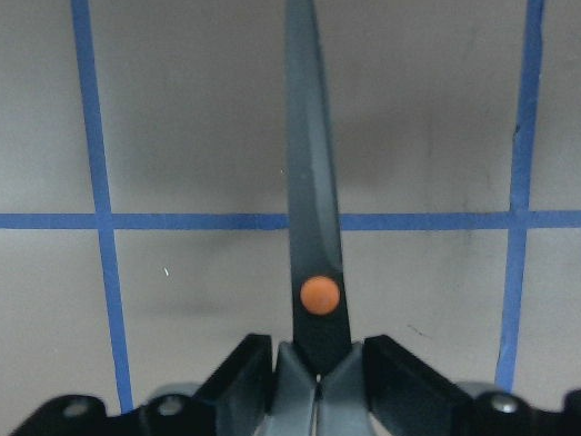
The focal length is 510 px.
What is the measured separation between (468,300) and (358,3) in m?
0.173

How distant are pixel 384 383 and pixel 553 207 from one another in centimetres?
19.8

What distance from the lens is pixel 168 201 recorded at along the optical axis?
11.49 inches

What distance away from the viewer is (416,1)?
0.880 ft

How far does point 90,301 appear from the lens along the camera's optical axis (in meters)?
0.306

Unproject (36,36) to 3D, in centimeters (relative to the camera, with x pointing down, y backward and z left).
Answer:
(-10.0, -28.0, 14.0)

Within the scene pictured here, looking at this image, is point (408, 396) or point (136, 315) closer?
point (408, 396)

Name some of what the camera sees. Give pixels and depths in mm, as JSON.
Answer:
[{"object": "scissors", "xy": [317, 241], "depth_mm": 146}]

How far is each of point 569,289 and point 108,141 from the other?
0.271m

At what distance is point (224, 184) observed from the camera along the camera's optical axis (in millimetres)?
289

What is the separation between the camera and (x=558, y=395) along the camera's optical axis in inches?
11.82

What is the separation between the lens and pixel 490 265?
28.9 centimetres

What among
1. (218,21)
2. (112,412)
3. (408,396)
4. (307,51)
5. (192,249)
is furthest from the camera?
(112,412)

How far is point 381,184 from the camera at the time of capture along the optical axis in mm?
285

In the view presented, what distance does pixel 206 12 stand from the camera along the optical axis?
27.3 cm

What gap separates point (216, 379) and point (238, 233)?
0.593 feet

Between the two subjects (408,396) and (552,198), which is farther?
(552,198)

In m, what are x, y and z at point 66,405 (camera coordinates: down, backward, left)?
(0.037, -0.098, 0.044)
